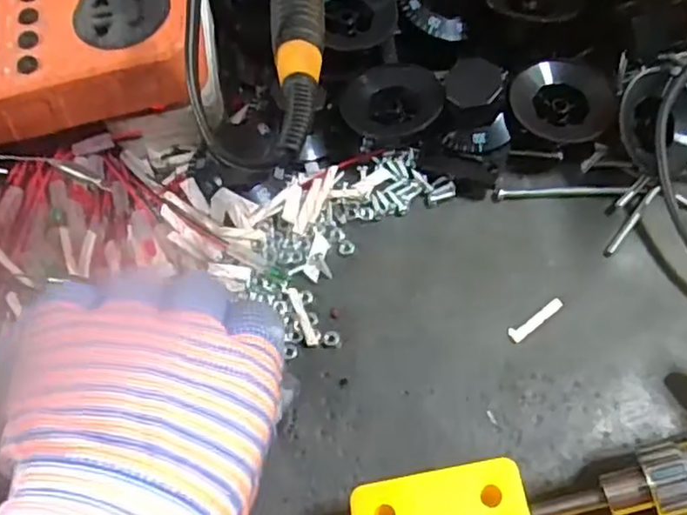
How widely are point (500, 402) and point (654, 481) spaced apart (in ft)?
0.27

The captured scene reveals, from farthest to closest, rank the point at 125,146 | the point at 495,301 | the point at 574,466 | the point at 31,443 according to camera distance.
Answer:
the point at 125,146 → the point at 495,301 → the point at 574,466 → the point at 31,443

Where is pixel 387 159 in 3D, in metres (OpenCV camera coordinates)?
(0.022, -0.049, 0.328)

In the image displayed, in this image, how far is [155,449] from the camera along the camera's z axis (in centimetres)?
19.6

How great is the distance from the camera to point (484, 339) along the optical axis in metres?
0.29

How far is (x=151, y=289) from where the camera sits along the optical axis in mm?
242

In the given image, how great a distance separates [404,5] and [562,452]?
0.23 metres

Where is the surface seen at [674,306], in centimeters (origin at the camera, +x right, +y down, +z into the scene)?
(14.9, 2.2, 29.0)

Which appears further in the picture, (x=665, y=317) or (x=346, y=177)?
(x=346, y=177)

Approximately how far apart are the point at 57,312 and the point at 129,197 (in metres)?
0.11

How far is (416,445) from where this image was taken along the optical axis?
275mm

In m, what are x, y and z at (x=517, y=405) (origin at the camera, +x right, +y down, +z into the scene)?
(0.074, 0.063, 0.278)

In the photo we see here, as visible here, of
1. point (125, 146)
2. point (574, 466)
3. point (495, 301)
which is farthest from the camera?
point (125, 146)

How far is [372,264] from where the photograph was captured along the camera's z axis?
0.31 m

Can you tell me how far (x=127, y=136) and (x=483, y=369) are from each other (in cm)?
20.1

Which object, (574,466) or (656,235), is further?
(656,235)

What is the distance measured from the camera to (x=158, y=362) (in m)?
0.21

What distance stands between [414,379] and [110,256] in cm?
14.6

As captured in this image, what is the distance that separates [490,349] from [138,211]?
6.82 inches

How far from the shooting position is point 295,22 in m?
0.24

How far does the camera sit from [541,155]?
1.060 ft

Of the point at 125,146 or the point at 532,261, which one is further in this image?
the point at 125,146

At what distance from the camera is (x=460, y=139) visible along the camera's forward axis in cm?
31.5
